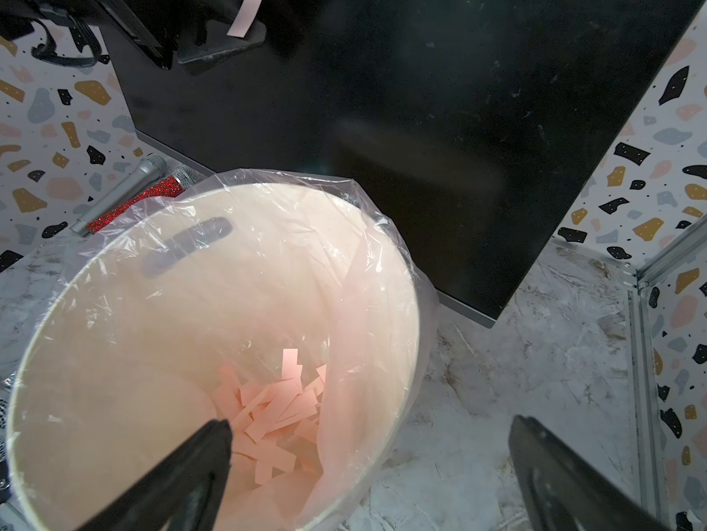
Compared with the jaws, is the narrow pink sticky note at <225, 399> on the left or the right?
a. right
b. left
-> b
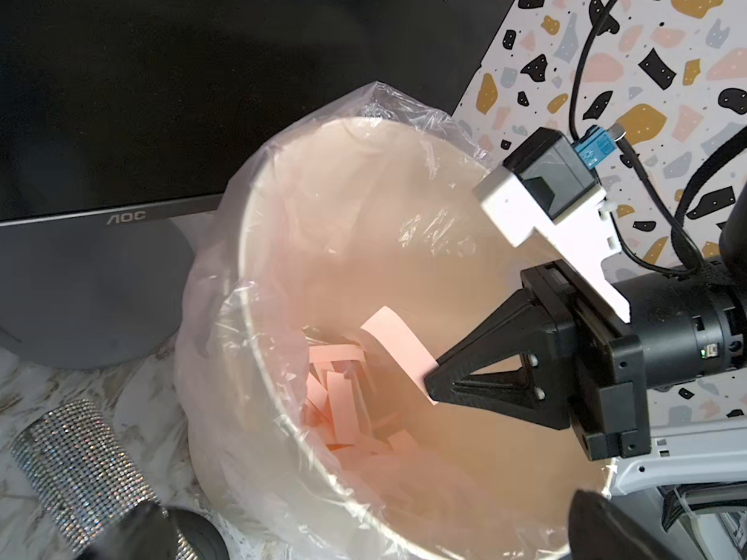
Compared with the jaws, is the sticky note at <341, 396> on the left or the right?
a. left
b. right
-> a
